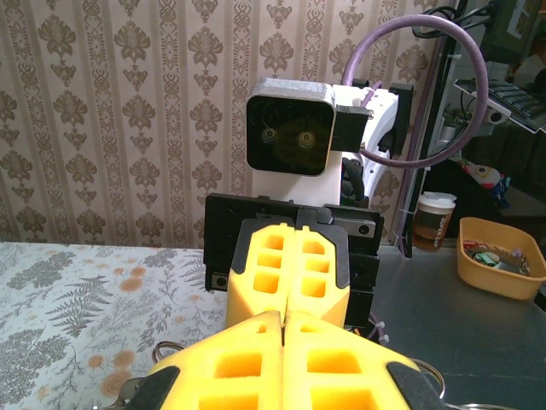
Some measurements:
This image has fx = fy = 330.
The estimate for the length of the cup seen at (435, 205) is 5.6 in.
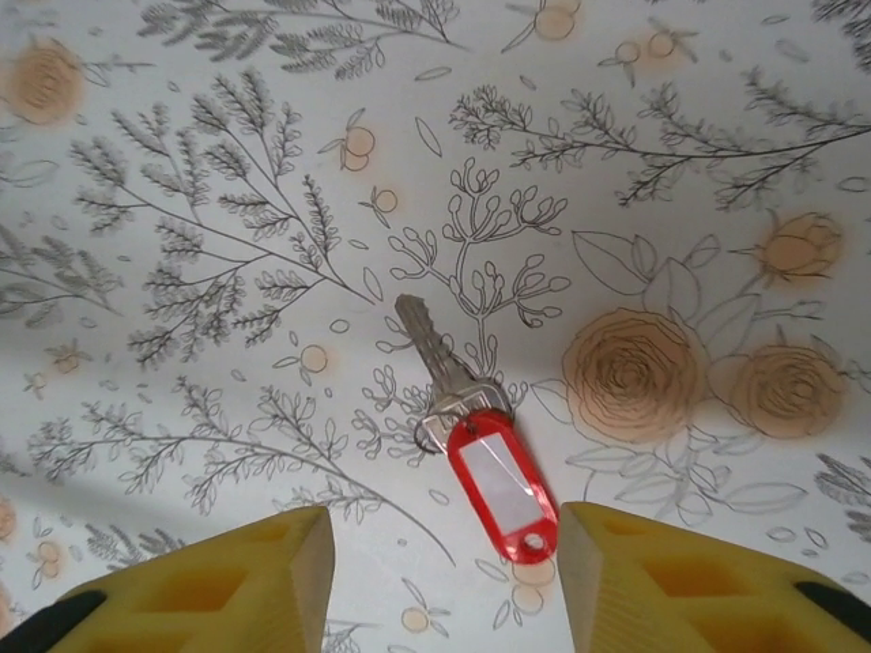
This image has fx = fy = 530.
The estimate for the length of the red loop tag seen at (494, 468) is 1.9 in.
